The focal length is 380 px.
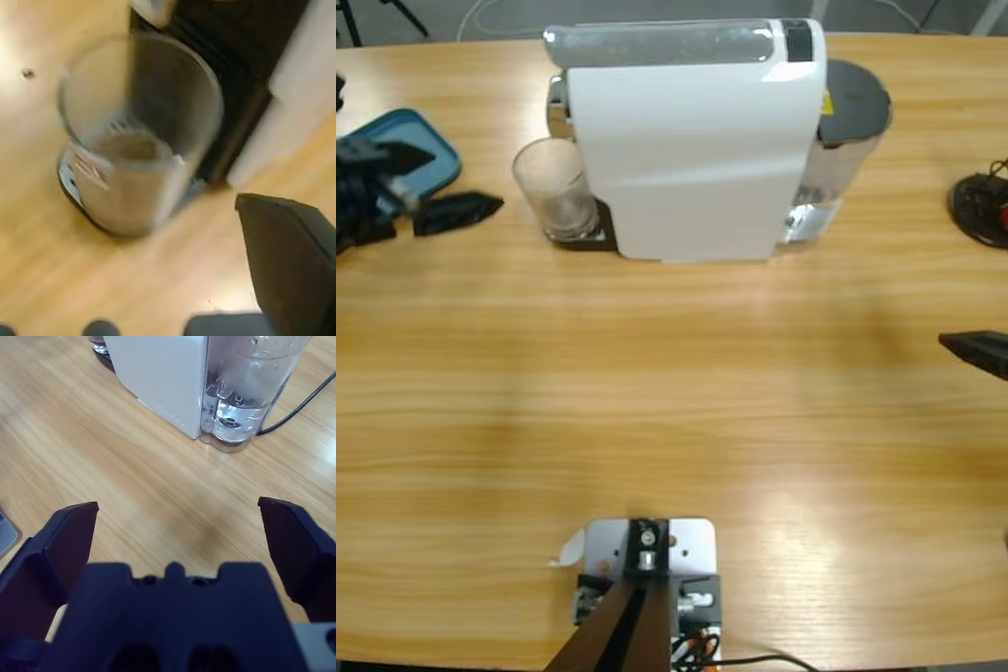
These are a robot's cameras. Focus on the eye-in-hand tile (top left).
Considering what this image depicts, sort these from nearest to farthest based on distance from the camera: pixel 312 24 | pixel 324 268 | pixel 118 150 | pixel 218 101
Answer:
pixel 324 268, pixel 312 24, pixel 218 101, pixel 118 150

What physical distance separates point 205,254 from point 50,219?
4.29 inches

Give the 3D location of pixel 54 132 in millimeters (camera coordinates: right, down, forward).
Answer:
(-86, -28, 290)

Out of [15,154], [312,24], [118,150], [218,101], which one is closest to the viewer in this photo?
[312,24]

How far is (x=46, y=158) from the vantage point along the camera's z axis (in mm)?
278

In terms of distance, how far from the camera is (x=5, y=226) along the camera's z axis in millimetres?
246

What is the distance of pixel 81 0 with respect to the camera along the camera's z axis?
362 mm

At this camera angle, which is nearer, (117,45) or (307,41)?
(307,41)

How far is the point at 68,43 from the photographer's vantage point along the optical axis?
0.336m

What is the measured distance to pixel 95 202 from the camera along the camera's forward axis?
0.665 ft

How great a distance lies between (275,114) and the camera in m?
0.213

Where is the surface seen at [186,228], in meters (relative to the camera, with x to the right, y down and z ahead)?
(0.013, 0.042, 0.267)

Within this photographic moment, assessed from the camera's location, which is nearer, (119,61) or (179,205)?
(119,61)

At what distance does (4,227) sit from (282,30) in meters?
0.194

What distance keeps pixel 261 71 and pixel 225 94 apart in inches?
1.05

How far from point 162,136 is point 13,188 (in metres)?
0.111

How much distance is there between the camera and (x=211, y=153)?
242mm

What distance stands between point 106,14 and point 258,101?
0.213 metres

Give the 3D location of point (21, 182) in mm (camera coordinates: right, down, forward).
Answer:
(-105, 9, 265)

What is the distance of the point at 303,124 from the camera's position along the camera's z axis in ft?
0.923

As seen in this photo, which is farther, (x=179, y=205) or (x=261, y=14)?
(x=179, y=205)

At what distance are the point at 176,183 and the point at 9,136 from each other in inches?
5.99

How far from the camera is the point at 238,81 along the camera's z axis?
194 millimetres
